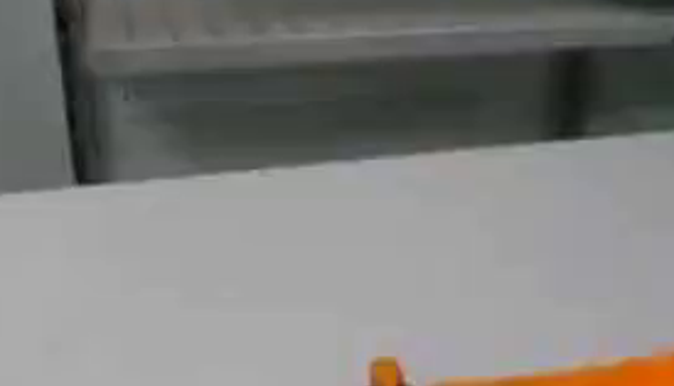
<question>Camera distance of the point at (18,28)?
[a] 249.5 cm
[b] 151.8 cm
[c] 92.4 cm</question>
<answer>[b] 151.8 cm</answer>
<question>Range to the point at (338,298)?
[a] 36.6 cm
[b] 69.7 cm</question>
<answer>[a] 36.6 cm</answer>
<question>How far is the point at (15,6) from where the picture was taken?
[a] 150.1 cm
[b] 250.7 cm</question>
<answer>[a] 150.1 cm</answer>
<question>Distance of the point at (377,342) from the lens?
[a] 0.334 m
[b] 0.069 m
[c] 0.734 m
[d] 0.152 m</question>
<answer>[a] 0.334 m</answer>
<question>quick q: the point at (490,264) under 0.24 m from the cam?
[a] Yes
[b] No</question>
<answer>[b] No</answer>
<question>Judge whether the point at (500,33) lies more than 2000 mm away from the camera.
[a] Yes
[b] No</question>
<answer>[b] No</answer>
